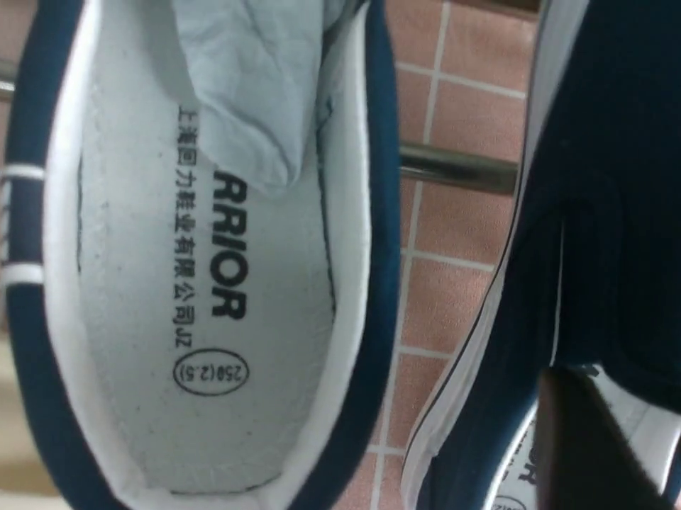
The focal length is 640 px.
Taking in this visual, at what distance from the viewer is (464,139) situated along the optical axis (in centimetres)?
27.3

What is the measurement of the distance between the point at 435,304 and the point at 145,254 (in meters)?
0.137

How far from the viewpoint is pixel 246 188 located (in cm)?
16.0

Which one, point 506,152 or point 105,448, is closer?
point 105,448

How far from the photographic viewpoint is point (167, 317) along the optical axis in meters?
0.152

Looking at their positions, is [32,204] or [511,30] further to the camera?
[511,30]

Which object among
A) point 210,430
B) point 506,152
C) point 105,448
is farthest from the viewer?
point 506,152

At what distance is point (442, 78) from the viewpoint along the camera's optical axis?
10.86 inches

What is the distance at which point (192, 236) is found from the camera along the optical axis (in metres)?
0.156

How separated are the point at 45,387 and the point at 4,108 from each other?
0.177m

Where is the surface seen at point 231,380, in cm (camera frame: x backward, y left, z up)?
(-15.2, 2.5, -2.9)

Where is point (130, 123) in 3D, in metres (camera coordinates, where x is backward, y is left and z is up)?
(-0.156, 0.049, 0.031)

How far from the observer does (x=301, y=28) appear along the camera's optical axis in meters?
0.154

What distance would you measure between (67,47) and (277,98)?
5.0 centimetres

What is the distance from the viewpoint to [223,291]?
0.156 meters

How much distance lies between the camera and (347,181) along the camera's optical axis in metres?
0.129

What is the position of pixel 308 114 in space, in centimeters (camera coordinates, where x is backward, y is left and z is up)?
(-15.9, 0.8, 3.4)

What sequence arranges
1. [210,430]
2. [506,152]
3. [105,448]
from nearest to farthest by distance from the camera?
[105,448]
[210,430]
[506,152]

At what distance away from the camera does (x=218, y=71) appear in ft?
0.510

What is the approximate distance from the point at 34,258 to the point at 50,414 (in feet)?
0.085

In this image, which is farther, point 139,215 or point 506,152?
point 506,152

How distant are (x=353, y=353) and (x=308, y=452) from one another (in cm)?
1.9

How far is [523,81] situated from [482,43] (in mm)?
24
